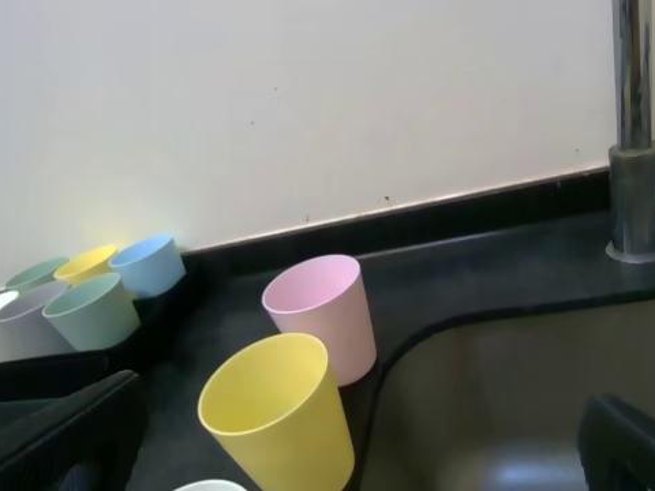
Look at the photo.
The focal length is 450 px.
Operator: With respect to the gripper's fingertips, which is closer: the yellow cup at 284,422 or the pink cup at 329,315?
Robot: The yellow cup
Operator: To get to the pink cup at 329,315 in this view, which way must the faucet at 651,190 slide, left or right?
Robot: Left
Operator: Up or down in the image: which way must the pink cup at 329,315 move to reach the faucet at 651,190?
Robot: Up
Operator: Looking at the faucet at 651,190, would the yellow cup at 284,422 have to come closer to the camera or go farther from it to end up there?
Robot: Farther
